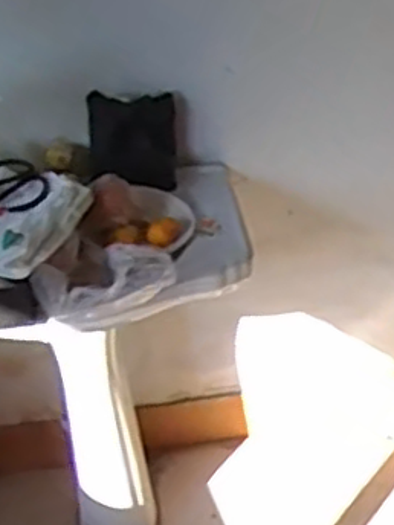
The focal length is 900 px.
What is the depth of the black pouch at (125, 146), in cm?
161.2
